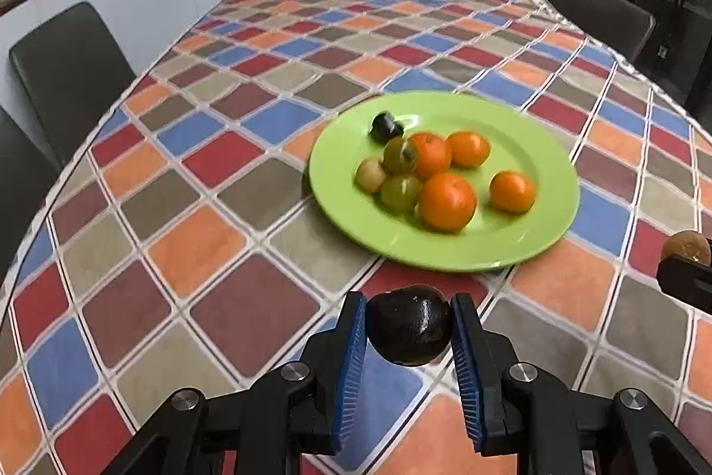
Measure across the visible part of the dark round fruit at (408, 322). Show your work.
True size ≈ 2.6 cm
Opposite edges: (401, 288), (418, 366)
Size in pixels = √((418 − 401)² + (366 − 288)²) = 80 px
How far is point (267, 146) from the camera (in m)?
0.326
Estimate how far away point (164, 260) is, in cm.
22.8
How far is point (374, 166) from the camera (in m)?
0.266
